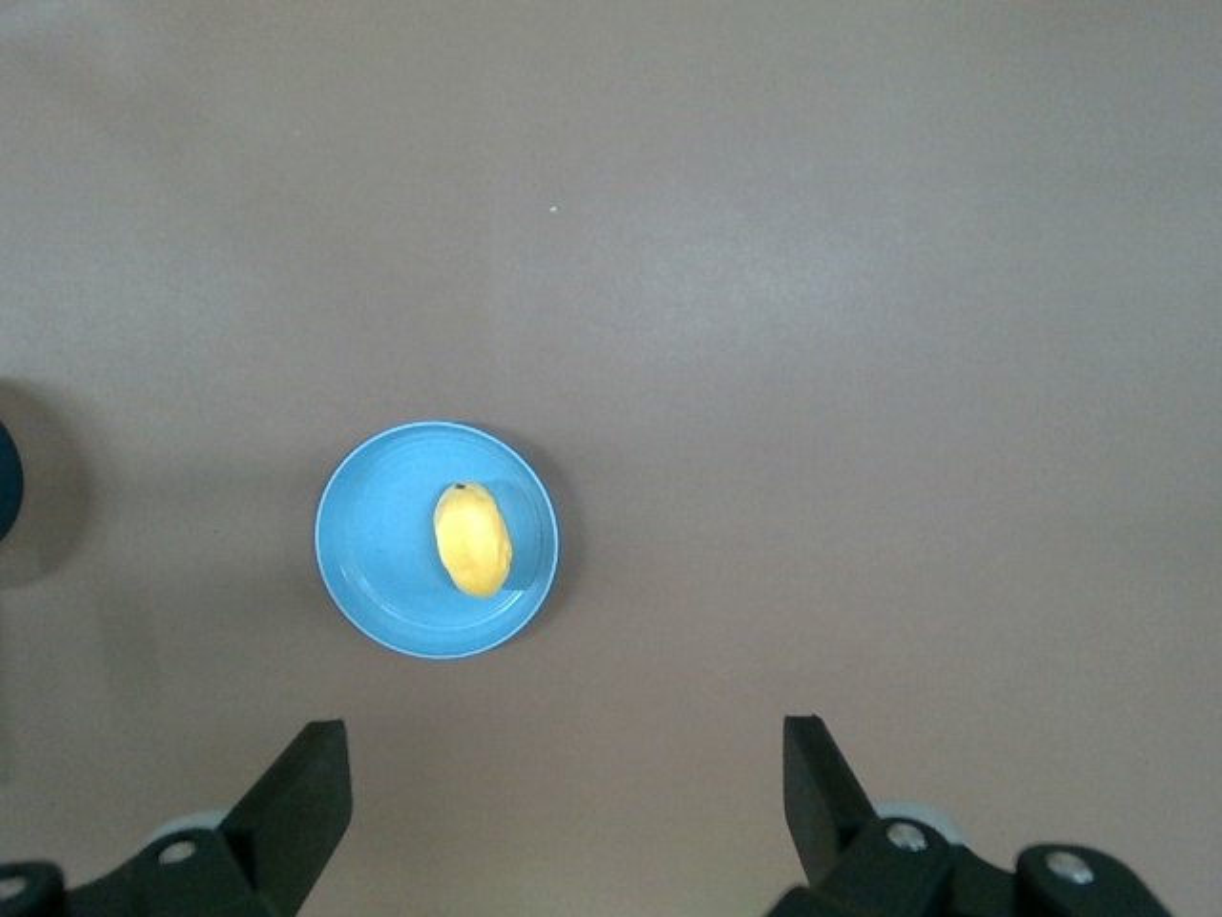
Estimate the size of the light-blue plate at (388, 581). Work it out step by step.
Physical size ~ 19.8 cm
Edge pixels: (316, 540), (558, 540)
Apparent size = 558 - 316 = 242 px
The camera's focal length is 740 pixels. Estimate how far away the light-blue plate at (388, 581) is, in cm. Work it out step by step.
Depth = focal length * physical size / apparent size = 740 * 19.8 / 242 = 60.5 cm
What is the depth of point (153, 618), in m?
0.628
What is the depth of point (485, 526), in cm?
55.4
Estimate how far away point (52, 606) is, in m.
0.627
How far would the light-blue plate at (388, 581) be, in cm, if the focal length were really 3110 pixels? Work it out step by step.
Depth = focal length * physical size / apparent size = 3110 * 19.8 / 242 = 254.5 cm
